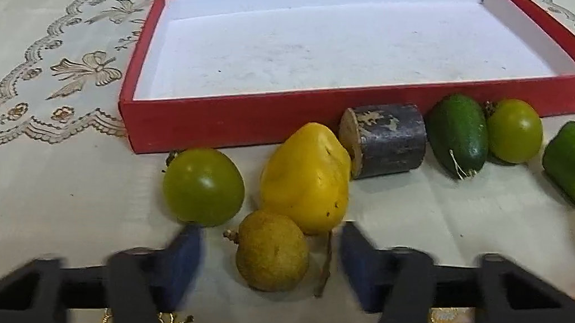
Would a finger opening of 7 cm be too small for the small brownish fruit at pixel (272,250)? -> no
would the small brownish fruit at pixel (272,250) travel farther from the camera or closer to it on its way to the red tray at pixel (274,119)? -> farther
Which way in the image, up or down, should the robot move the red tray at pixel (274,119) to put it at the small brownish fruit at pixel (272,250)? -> down
